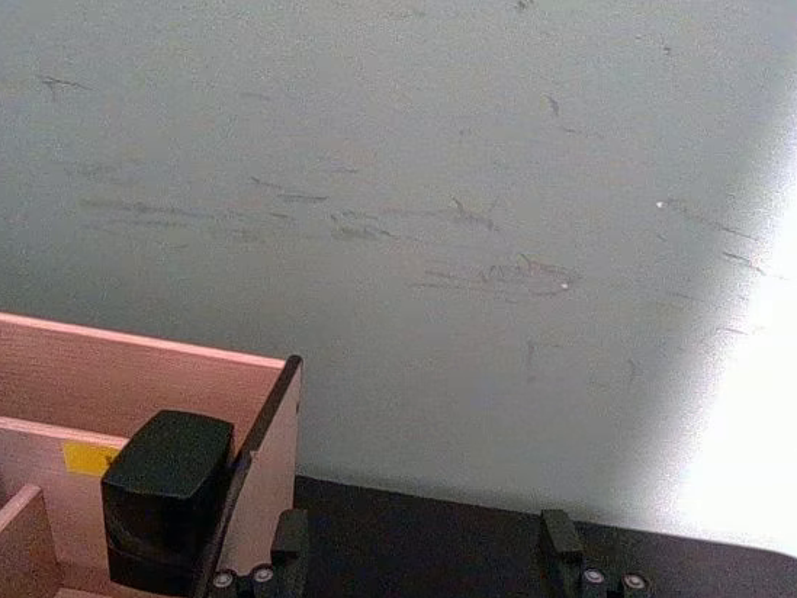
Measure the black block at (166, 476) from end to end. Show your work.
Actual span: about 5.3 cm
Endpoints: (137, 588), (184, 412)
Span in pixels = sqrt((184 - 137)^2 + (588 - 412)^2) = 182 px
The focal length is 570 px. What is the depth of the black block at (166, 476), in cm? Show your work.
Distance = focal length * actual span / span in pixels = 570 * 5.3 / 182 = 16.6 cm
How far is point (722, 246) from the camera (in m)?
0.30
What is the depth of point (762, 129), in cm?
27.7
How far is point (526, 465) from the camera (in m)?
0.38
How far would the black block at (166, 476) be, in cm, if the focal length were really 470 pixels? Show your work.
Distance = focal length * actual span / span in pixels = 470 * 5.3 / 182 = 13.7 cm
